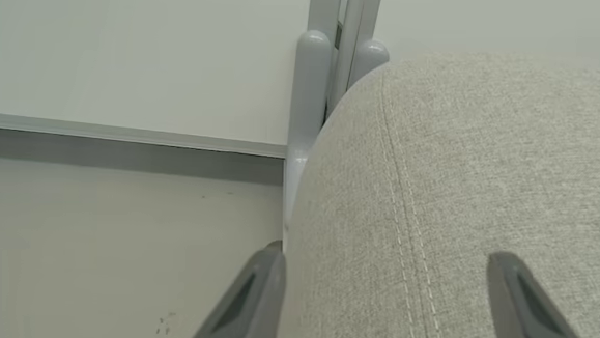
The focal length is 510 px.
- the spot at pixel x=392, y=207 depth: 21.5 centimetres.
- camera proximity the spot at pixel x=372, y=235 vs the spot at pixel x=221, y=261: The spot at pixel x=372, y=235.
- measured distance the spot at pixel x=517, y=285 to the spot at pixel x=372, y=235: 12.1 centimetres.
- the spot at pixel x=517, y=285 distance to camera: 9.1 centimetres.
